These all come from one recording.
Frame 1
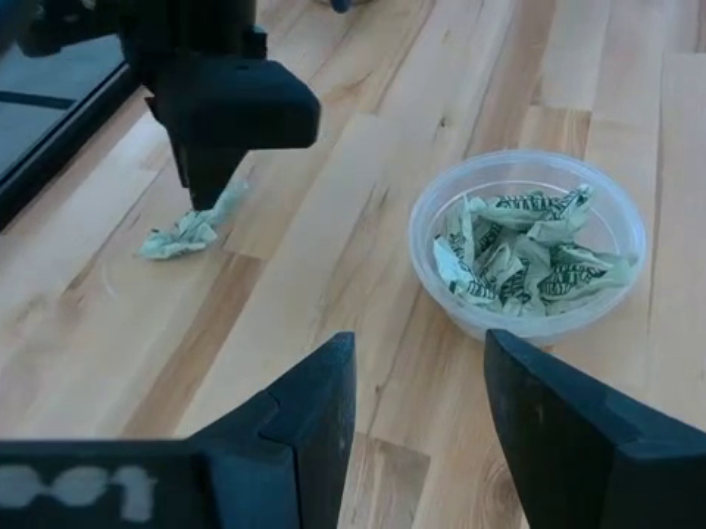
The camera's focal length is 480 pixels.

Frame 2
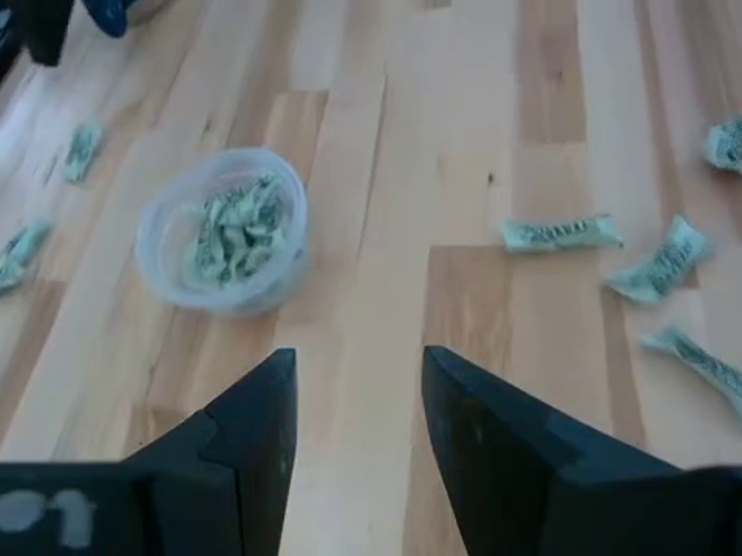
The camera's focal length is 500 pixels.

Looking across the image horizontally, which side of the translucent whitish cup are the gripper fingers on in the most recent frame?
right
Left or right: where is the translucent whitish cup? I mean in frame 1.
right
